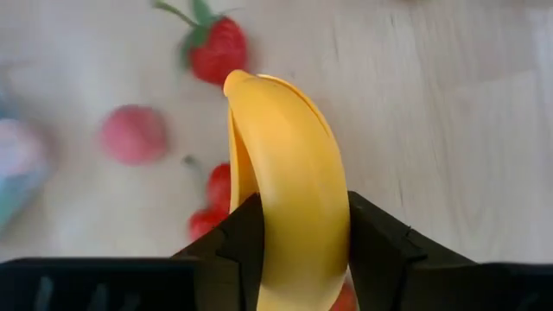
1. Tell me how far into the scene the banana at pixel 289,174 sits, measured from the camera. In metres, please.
Around 0.079m.
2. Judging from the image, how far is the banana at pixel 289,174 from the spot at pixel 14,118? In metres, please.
Around 0.200m.
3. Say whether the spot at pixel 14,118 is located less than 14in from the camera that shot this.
Yes.
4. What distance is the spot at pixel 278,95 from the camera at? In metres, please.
Around 0.088m.
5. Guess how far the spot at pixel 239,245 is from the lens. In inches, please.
Around 2.6in.
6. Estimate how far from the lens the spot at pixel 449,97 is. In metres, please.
Around 0.129m.
